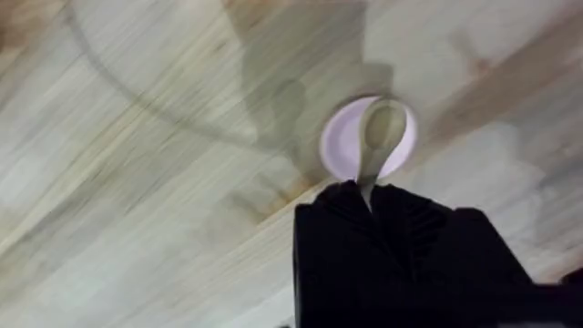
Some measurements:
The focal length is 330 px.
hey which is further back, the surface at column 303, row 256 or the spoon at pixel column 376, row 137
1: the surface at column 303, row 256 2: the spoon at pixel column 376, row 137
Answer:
2
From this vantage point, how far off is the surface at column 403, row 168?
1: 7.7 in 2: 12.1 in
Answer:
2
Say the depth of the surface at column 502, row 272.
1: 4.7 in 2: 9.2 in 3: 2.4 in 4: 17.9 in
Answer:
1
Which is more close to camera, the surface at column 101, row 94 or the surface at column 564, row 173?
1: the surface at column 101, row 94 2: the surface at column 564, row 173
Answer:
1
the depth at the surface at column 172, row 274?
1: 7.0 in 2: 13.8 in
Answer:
2
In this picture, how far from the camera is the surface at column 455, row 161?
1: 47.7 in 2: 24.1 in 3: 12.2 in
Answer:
3
